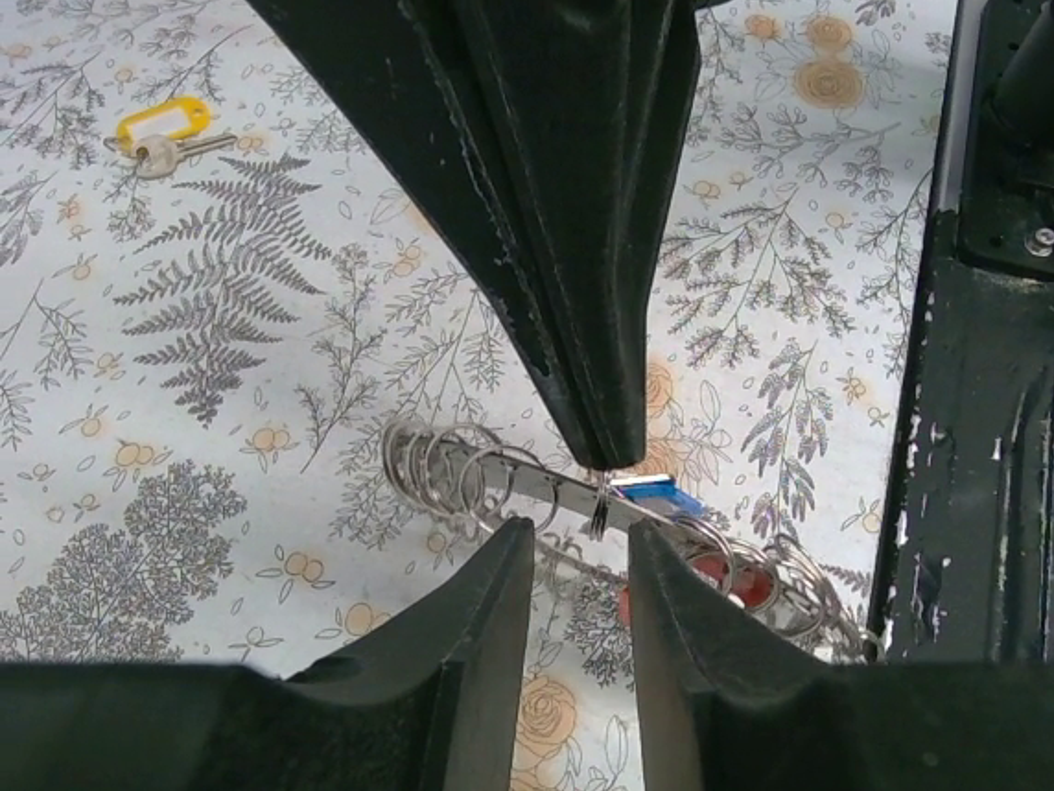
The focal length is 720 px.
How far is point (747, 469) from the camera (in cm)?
31.4
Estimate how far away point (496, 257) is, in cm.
9.9
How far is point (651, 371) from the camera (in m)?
0.332
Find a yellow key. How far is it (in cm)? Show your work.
Position in the image: (181, 118)
Edge pixels: (114, 140), (208, 109)
Size in the image = √((208 - 114)² + (140 - 109)²) = 99 px
True size ≈ 5.3 cm
Distance = focal length · true size / size in the image = 720 · 5.3 / 99 = 38.5 cm
